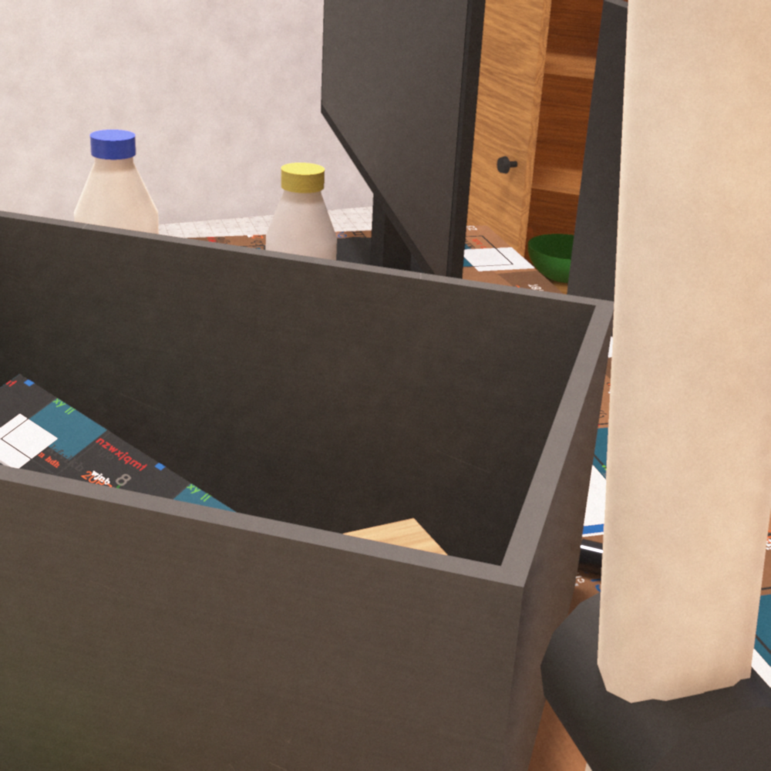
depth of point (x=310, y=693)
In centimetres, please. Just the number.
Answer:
41.5
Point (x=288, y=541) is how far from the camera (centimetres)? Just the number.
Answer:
39.1
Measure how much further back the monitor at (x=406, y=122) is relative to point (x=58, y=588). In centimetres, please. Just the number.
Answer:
45.4
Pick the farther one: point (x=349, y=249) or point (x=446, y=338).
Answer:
point (x=349, y=249)
